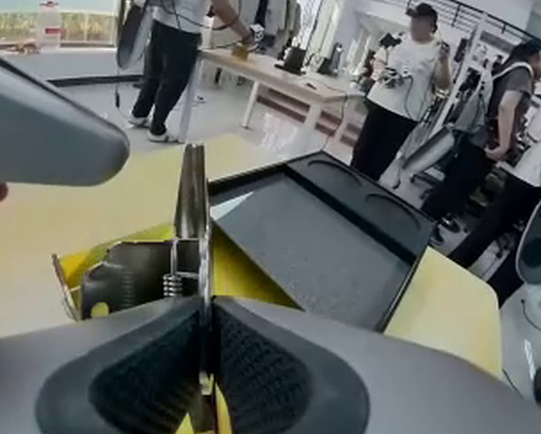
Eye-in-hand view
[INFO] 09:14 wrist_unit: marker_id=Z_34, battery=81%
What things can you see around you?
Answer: Gripper jaws, a metal object with a spring, a black tray, tables, and people
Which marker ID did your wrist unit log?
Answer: The logged marker ID is Z_34.
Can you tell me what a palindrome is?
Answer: A palindrome is a word or phrase that reads the same forwards and backwards, such as 'level'.
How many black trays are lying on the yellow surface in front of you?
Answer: One
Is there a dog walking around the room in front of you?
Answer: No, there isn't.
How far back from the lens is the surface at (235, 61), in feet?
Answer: Approx. 7.3 feet.
